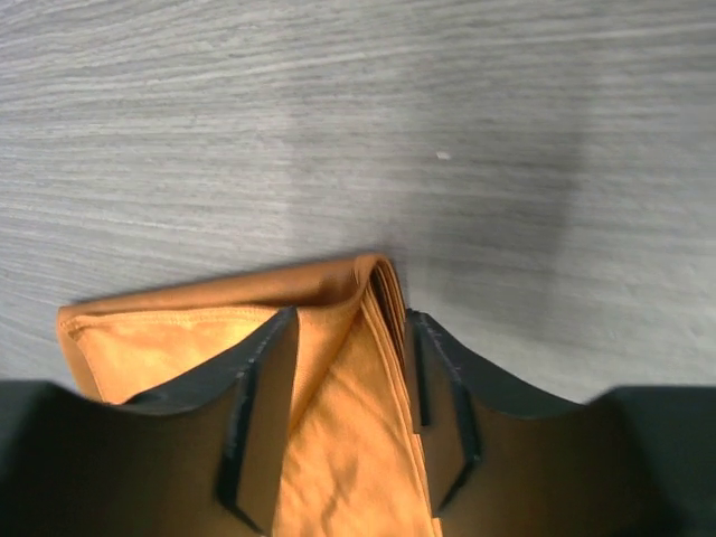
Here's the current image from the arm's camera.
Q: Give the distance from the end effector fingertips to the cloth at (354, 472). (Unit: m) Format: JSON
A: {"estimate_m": 0.103}
